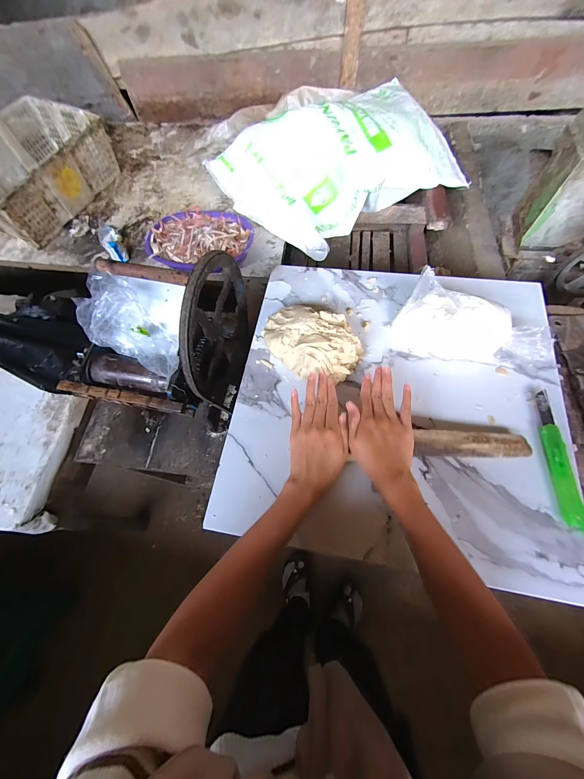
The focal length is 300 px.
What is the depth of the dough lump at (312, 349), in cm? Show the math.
Endpoints: (264, 344), (361, 344)
Actual span ≈ 15.9 cm
Span in the image = 361 − 264 = 97 px
Distance from the camera = focal length × actual span ÷ span in the image = 300 × 15.9 ÷ 97 = 49.2 cm
